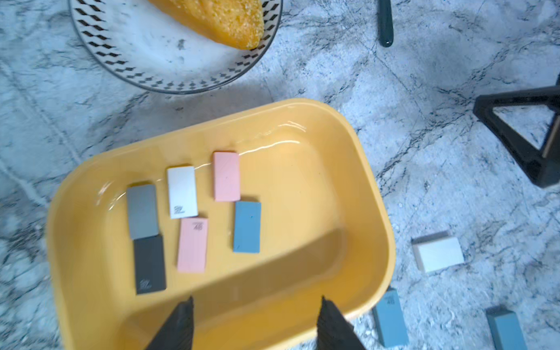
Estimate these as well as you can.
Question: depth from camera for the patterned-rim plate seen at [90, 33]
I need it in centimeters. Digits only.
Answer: 22.7

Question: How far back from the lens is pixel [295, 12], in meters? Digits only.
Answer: 0.303

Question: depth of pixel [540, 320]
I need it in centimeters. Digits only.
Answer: 31.0

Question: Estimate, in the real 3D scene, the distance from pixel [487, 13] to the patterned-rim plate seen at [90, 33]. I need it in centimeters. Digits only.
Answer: 45.1

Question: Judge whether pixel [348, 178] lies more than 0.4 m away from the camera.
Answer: no

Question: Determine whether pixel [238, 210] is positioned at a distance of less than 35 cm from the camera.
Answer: yes

